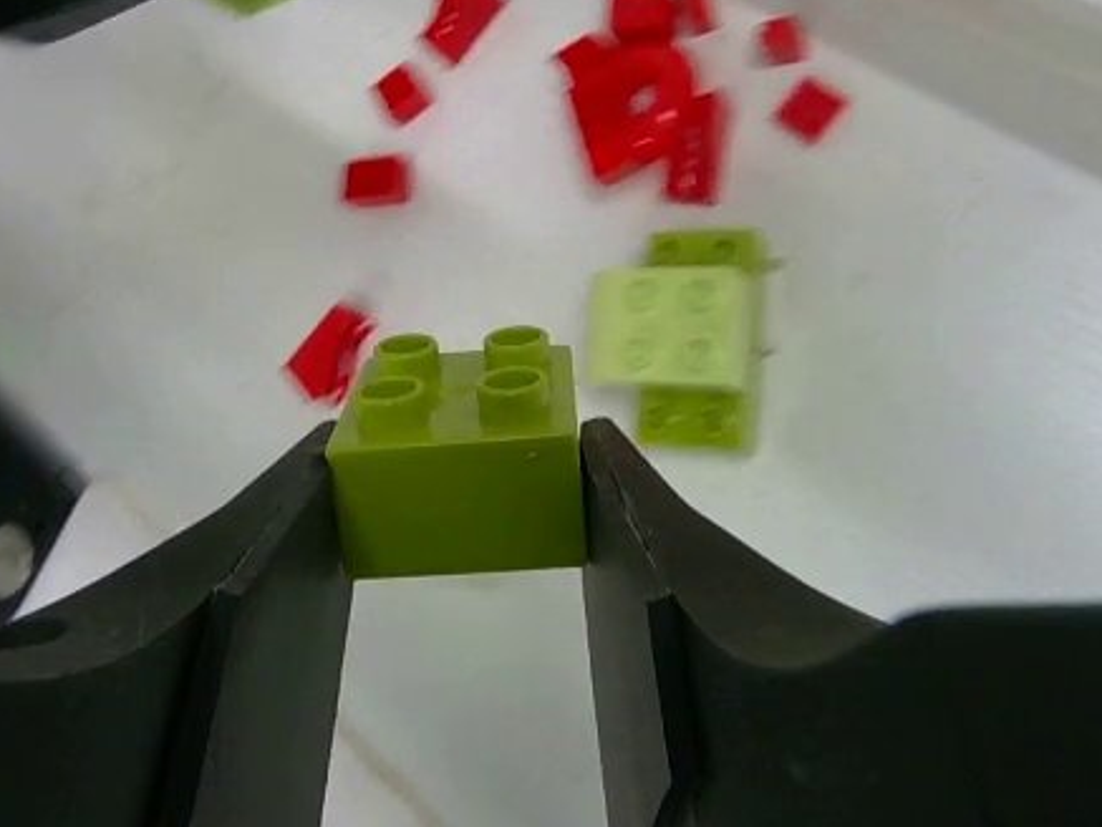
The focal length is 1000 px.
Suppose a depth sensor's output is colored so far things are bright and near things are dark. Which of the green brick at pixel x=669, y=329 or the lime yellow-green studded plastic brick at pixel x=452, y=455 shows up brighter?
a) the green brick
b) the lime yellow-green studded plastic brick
a)

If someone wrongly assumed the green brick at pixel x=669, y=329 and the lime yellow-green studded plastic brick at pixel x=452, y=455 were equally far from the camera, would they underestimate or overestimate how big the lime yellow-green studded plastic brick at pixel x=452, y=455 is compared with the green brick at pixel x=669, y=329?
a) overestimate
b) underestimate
a)

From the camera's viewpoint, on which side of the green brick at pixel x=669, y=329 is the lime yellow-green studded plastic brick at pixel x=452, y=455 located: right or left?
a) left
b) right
a)

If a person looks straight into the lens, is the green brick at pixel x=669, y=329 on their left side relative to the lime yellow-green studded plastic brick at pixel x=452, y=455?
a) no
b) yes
b)

